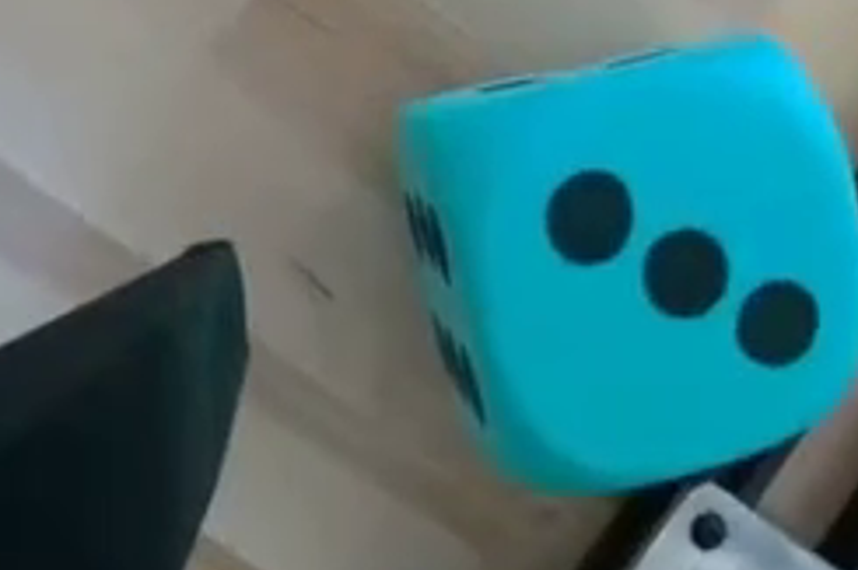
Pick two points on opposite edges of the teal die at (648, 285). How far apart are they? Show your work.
Actual span ≈ 7.8 cm
Opposite edges: (604, 64), (686, 472)
Span in the image = √((686 − 604)² + (472 − 64)²) = 416 px
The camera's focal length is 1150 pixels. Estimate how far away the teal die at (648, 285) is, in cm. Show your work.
Depth = focal length × actual span / span in the image = 1150 × 7.8 / 416 = 21.6 cm
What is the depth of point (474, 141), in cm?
20.9
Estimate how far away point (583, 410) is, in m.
0.21
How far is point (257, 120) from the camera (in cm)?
26.8
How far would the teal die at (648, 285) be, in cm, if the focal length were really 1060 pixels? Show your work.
Depth = focal length × actual span / span in the image = 1060 × 7.8 / 416 = 19.9 cm
